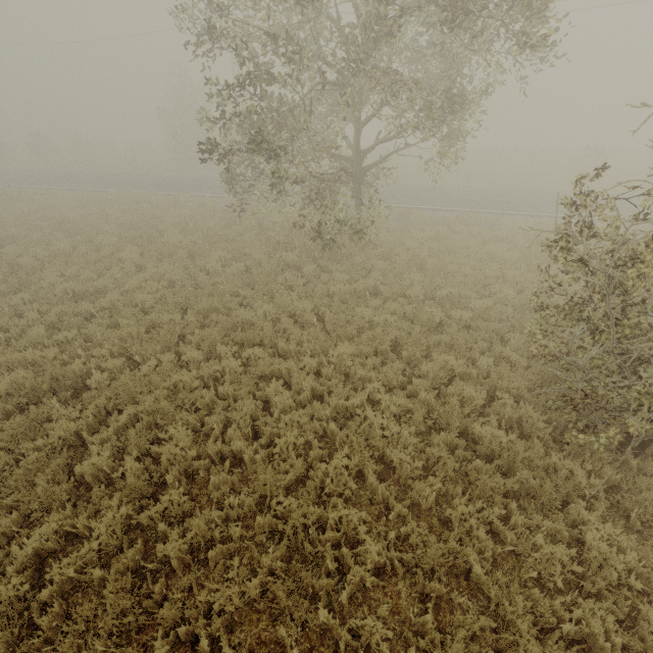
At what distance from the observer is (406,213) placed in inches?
653

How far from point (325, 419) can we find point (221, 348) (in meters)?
2.89

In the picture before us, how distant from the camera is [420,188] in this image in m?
22.3

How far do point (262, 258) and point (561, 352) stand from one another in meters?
9.64

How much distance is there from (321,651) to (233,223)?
619 inches

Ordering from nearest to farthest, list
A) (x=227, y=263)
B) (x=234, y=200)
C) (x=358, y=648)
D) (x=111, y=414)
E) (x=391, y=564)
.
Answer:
(x=358, y=648) → (x=391, y=564) → (x=111, y=414) → (x=227, y=263) → (x=234, y=200)

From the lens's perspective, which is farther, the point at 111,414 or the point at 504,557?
the point at 111,414

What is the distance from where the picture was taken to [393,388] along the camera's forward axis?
6910 mm

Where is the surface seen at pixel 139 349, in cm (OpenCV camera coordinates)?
(-424, 52, 739)

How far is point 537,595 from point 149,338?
8.70 meters

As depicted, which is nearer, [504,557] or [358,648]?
[358,648]

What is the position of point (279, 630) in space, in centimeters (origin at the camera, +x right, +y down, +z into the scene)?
(-54, 346, 372)

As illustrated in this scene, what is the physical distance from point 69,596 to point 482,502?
18.2 feet

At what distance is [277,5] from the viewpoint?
865 cm

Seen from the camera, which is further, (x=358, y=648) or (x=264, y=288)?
(x=264, y=288)

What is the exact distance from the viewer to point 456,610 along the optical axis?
388 centimetres

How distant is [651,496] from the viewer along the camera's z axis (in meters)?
4.48

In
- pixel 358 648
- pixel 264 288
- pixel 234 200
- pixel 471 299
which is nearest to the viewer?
pixel 358 648

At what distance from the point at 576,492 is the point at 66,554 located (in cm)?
727

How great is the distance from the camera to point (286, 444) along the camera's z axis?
5391 millimetres

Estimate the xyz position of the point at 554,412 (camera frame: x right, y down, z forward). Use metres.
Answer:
(4.32, 1.63, 6.18)

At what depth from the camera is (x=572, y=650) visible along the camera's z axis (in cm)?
348

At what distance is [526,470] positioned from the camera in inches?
193
